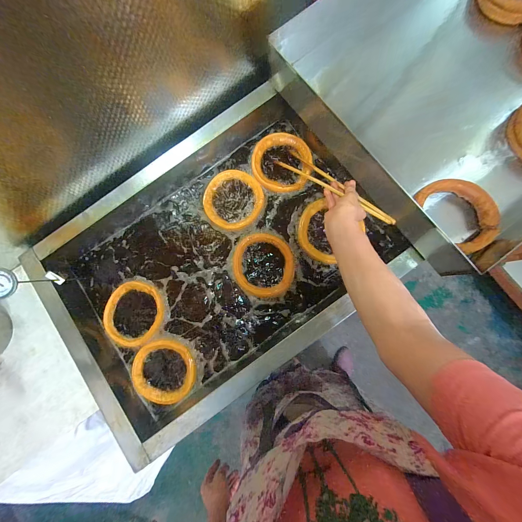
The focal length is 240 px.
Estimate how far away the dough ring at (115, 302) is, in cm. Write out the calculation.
Opposite edges: (134, 280), (133, 348)
Real size: about 17.7 cm
Apparent size = sqrt((134 - 133)^2 + (348 - 280)^2) = 68 px
Depth = focal length * real size / apparent size = 240 * 17.7 / 68 = 62.5 cm
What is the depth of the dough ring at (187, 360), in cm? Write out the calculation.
Opposite edges: (163, 338), (163, 405)
Real size: about 16.7 cm
Apparent size = 405 - 338 = 67 px
Depth = focal length * real size / apparent size = 240 * 16.7 / 67 = 59.8 cm
